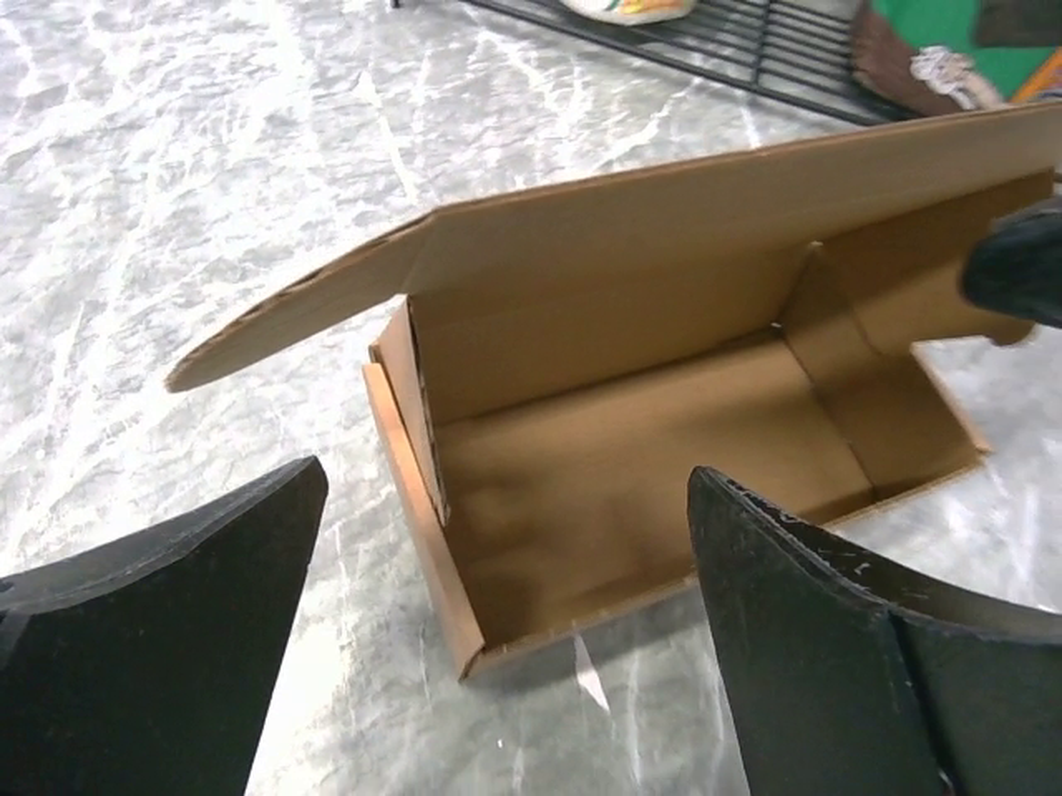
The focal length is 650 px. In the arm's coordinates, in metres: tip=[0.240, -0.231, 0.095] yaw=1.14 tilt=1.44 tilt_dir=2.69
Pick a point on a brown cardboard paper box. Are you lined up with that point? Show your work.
Brown cardboard paper box: pixel (603, 335)
Spot straight below the gripper: (473, 582)
Offset right in the picture ≈ 0.039 m
Offset up in the picture ≈ 0.078 m
Picture right, in the arm's axes = (cos(yaw), sin(yaw)) = (cos(1.14), sin(1.14)) = (0.418, 0.909)
Picture up, in the arm's axes = (-sin(yaw), cos(yaw)) = (-0.909, 0.418)
Move = offset right × picture right + offset up × picture up = 0.039 × (0.418, 0.909) + 0.078 × (-0.909, 0.418) = (-0.055, 0.068) m
New position = tip + move = (0.240, -0.231) + (-0.055, 0.068) = (0.185, -0.163) m
Distance to move = √((-0.055)² + 0.068²) = 0.087 m
Lined up (within 0.02 m)? 0.087 ≥ 0.02, so no
